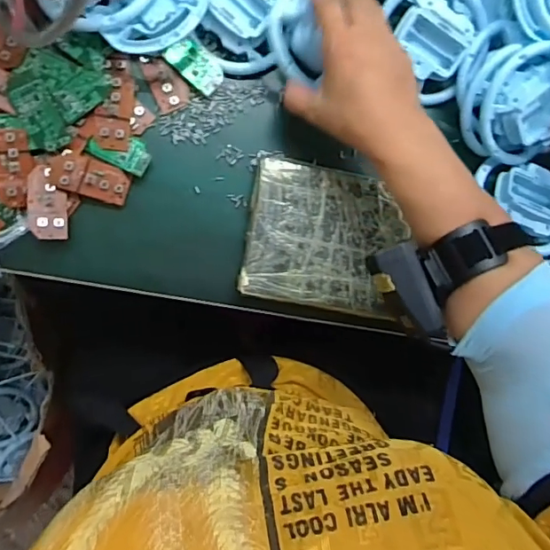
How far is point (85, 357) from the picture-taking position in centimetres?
59.8

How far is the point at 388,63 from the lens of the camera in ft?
1.24

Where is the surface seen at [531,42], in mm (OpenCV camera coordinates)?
(222, -202, 437)

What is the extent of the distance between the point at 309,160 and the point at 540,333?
24.4 centimetres

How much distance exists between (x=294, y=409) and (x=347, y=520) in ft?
0.50

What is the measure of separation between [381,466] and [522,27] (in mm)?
385

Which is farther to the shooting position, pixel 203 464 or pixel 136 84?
pixel 136 84

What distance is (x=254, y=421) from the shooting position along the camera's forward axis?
0.37 meters

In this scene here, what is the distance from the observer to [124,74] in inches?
16.80

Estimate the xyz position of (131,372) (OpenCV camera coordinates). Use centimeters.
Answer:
(-17.2, 11.6, 60.5)

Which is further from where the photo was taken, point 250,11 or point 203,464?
point 250,11

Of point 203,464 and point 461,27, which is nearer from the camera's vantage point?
point 203,464

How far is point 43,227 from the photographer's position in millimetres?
405

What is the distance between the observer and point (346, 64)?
371mm

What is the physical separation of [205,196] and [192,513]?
271 millimetres

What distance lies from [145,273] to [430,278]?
0.795ft

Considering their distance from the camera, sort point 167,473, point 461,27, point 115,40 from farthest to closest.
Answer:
1. point 461,27
2. point 115,40
3. point 167,473

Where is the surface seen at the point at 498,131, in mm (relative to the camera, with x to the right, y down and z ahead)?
(205, -131, 463)

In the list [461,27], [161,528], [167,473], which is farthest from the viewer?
[461,27]

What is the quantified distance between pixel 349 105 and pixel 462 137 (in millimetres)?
159

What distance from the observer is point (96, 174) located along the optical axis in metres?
0.42

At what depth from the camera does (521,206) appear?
463 mm

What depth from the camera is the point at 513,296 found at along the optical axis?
0.34 metres
